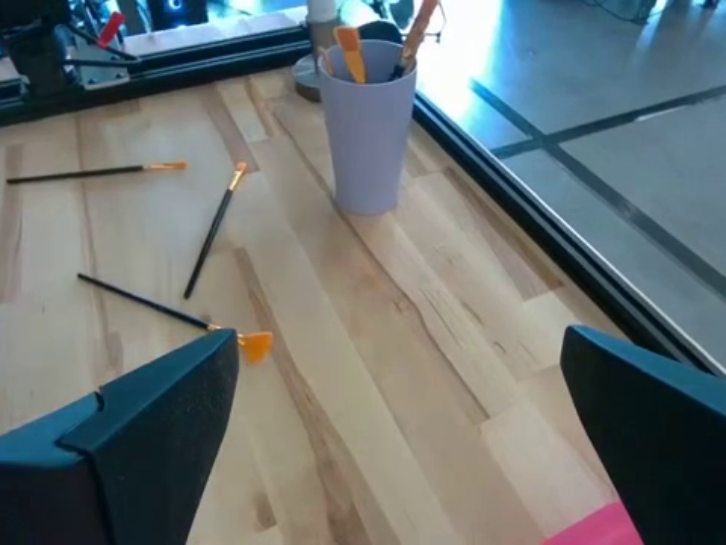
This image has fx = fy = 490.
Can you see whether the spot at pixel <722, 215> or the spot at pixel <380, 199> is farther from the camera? The spot at pixel <722, 215>
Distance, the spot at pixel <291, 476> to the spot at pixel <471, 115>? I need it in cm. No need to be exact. 210cm
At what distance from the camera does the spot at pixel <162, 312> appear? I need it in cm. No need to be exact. 37cm
